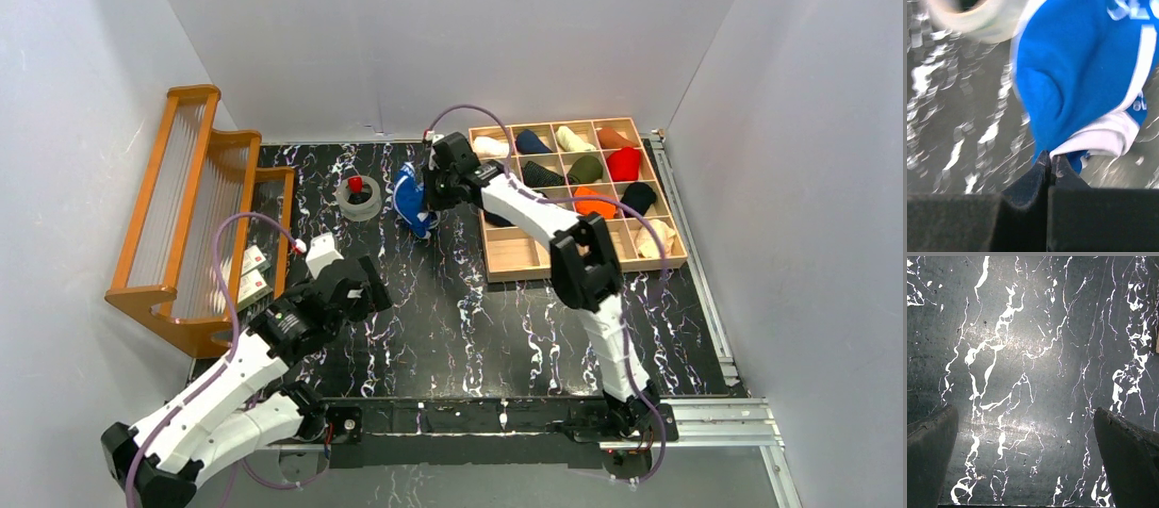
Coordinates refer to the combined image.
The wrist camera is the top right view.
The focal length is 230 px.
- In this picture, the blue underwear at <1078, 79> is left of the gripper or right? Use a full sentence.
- Compared with the jaws, the blue underwear at <1078, 79> is off to the right.
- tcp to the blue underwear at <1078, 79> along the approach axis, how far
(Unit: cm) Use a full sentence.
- In the pointing direction, the distance still to close between the jaws and the blue underwear at <1078, 79> is 5.1 centimetres.
